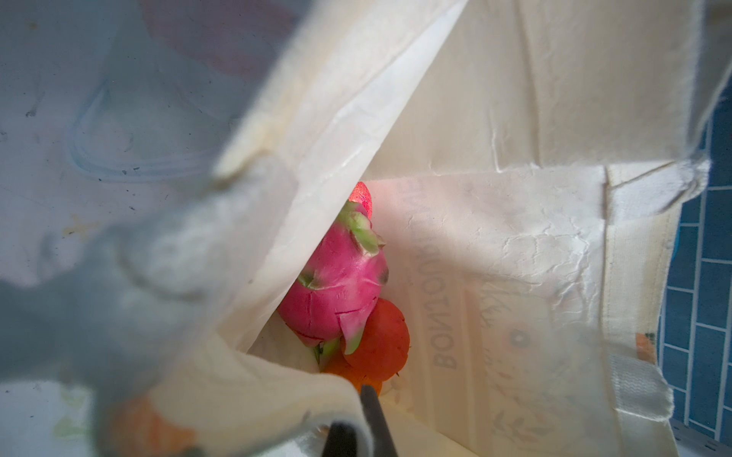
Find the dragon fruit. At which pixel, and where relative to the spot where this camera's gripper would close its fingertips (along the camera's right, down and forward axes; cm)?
(340,288), offset (-1.0, -2.4, 5.8)

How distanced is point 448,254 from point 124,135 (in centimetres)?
31.4

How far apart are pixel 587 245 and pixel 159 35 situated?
399 millimetres

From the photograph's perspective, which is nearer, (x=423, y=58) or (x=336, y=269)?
(x=423, y=58)

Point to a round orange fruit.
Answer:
[382,342]

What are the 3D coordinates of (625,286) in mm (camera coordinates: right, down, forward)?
(221, 35, 211)

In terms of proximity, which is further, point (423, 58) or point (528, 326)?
point (528, 326)

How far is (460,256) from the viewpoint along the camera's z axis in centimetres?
25.8

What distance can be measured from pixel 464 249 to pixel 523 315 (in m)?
0.086

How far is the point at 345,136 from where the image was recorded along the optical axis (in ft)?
0.222

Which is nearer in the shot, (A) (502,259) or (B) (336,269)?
(B) (336,269)

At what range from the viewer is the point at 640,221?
0.183m

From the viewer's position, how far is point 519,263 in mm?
237

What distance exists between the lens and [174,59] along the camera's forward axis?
229mm

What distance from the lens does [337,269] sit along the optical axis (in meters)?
0.149

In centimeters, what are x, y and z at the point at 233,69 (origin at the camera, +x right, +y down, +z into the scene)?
(-12.3, -15.7, 24.9)

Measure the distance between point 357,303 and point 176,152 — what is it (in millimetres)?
218

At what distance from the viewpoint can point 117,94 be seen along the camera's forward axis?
8.48 inches

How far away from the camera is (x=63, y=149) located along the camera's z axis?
0.675ft
